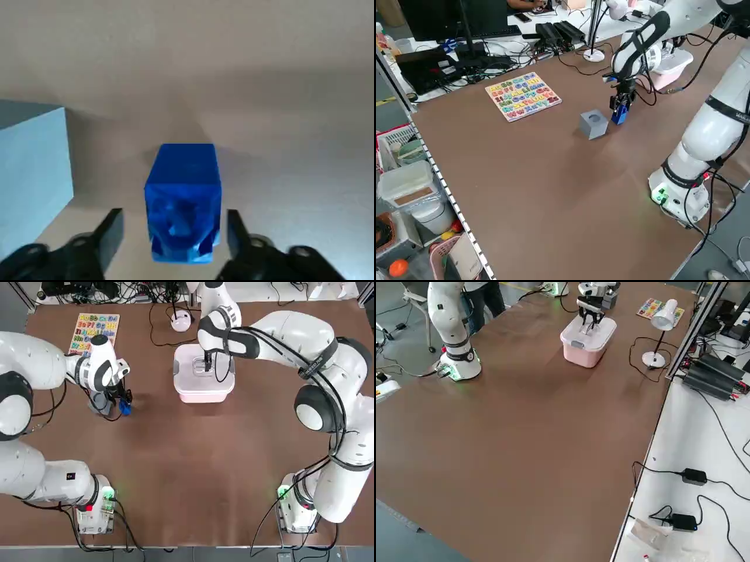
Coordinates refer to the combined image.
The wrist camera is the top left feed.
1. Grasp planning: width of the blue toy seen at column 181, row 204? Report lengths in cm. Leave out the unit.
4.1
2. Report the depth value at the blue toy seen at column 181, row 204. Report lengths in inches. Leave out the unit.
4.8
